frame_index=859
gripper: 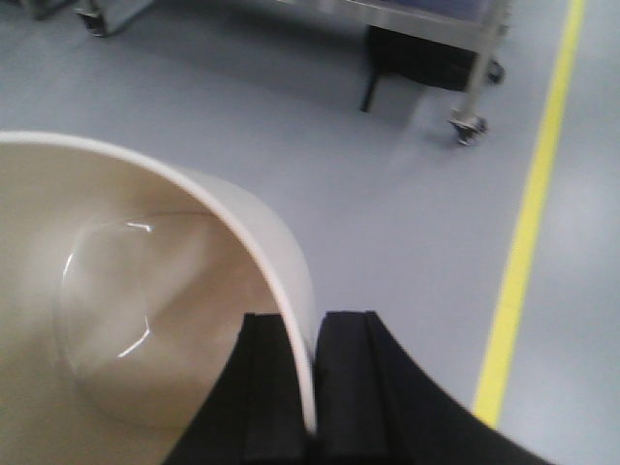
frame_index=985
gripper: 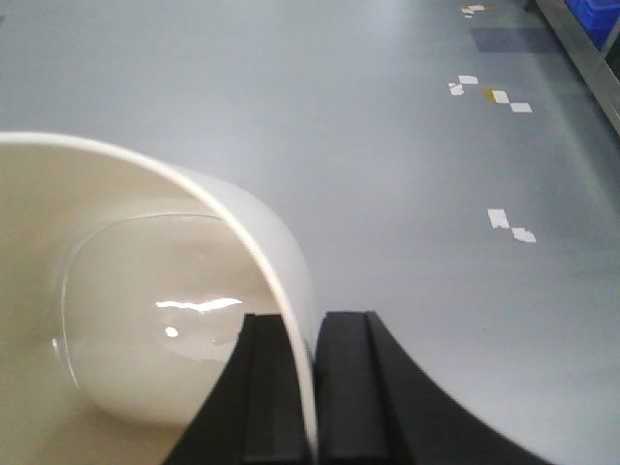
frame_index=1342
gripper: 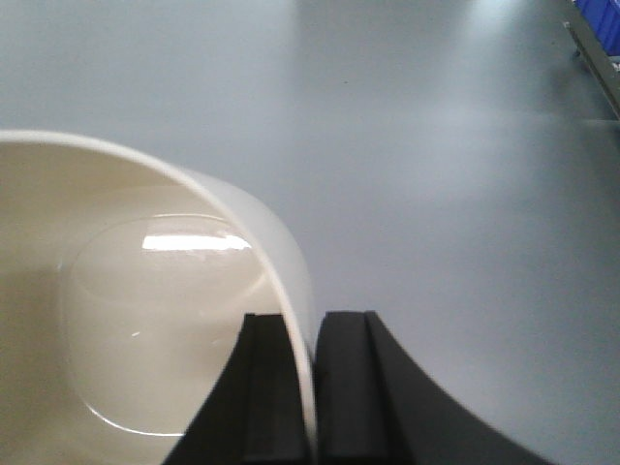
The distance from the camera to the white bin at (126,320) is 16.8 cm.
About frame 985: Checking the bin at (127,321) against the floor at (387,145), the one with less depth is the bin.
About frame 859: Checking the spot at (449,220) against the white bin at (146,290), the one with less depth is the white bin at (146,290).
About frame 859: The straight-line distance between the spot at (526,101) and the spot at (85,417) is 179.1 cm.
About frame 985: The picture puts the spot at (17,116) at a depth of 166.3 cm.
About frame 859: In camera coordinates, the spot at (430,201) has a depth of 141.9 cm.
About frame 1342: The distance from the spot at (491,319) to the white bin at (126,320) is 112.5 cm.
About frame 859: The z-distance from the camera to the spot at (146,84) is 173.3 cm.
